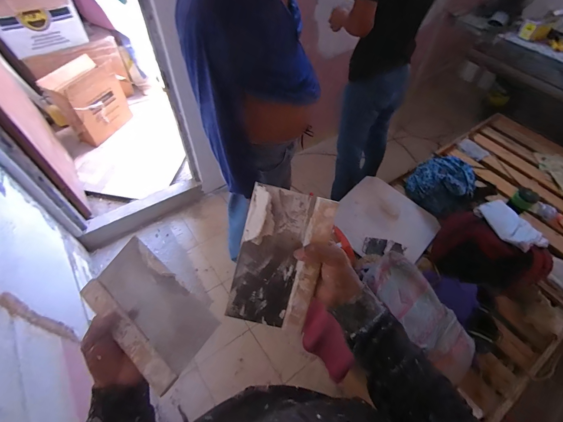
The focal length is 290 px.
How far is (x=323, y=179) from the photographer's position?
2745 mm

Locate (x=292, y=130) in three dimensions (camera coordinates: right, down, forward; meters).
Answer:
(0.036, -0.262, 0.940)

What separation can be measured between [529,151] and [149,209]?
2.675 meters

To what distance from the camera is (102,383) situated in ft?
1.280

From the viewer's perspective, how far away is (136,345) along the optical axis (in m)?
0.399

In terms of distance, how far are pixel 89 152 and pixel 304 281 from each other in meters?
2.661

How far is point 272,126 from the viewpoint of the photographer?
0.873 m

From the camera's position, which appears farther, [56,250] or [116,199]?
[116,199]

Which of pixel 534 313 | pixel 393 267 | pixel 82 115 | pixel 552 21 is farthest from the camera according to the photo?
pixel 82 115

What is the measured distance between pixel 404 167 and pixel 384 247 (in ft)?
4.406

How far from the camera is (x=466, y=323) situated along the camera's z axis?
3.605 feet

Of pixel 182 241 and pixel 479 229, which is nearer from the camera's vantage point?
pixel 479 229

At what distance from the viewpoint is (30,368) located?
0.779m

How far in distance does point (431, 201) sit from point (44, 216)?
2.019 meters

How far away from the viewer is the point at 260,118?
0.819m

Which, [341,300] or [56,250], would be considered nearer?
[341,300]

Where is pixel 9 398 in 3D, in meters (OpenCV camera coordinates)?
(-0.581, 0.400, 0.616)

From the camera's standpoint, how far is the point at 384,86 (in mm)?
1407

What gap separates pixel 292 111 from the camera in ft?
2.886

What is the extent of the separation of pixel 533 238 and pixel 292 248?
1.220 m

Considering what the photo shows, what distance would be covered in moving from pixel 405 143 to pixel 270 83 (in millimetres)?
2086

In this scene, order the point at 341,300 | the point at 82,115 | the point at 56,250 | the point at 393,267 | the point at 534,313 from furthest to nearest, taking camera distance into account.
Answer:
the point at 82,115, the point at 56,250, the point at 534,313, the point at 393,267, the point at 341,300

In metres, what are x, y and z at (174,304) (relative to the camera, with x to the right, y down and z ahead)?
(-0.154, 0.136, 0.416)
